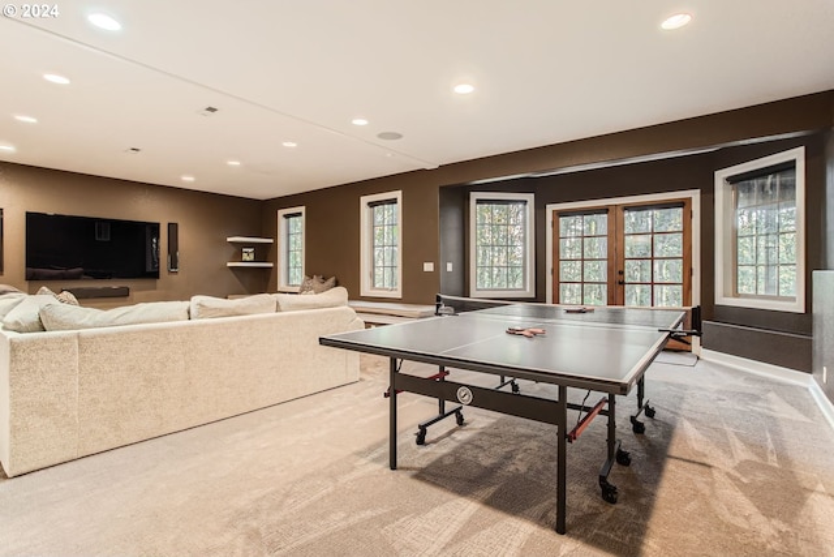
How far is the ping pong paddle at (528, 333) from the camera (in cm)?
231.8
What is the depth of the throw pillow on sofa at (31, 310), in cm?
240.6
